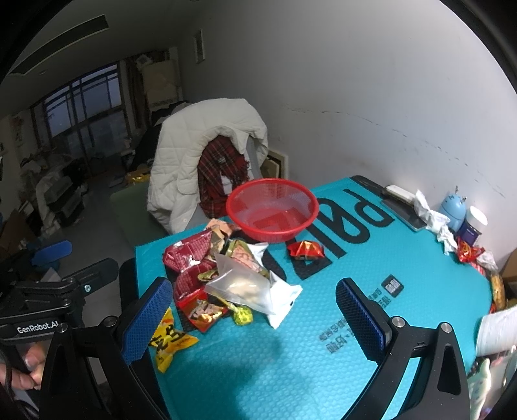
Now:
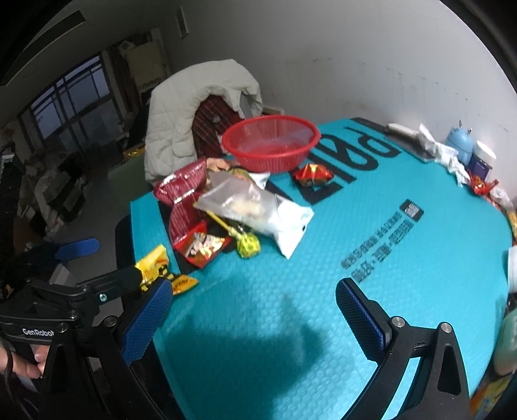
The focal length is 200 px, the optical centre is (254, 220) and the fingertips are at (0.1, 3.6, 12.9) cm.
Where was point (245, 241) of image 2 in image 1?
[241, 313]
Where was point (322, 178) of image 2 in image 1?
[314, 256]
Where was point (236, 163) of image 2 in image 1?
[238, 228]
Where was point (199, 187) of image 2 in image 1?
[203, 258]
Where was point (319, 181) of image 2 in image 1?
[311, 257]
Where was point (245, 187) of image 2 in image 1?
[245, 274]
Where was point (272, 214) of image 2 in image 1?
[265, 295]
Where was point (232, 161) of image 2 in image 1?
[234, 225]
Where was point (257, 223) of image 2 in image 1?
[252, 303]
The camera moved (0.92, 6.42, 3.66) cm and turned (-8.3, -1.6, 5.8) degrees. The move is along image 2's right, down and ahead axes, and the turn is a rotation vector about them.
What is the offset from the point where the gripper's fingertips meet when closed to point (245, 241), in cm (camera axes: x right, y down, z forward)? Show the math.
Match in image 1: (241, 313)
Lens distortion: too large to triangulate
Estimated depth ≈ 22.1 cm
Right of the camera = (x - centre x) · depth / focal length = (245 - 254) · 22.1 / 200 = -1.0 cm
Down from the camera = (y - centre y) · depth / focal length = (241 - 220) · 22.1 / 200 = 2.3 cm
Offset = (right, down, depth) - fingertips = (-1.0, 2.3, 22.1) - (0.1, 3.6, 12.9) = (-1.1, -1.3, 9.2) cm
Between the fingers? no
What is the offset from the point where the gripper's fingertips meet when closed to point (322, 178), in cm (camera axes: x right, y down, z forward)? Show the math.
Match in image 1: (314, 256)
Lens distortion: too large to triangulate
Estimated depth ≈ 28.0 cm
Right of the camera ≈ 10.0 cm
Down from the camera ≈ -6.2 cm
Offset = (right, down, depth) - fingertips = (10.0, -6.2, 28.0) - (0.1, 3.6, 12.9) = (9.9, -9.8, 15.1) cm
Between the fingers? no
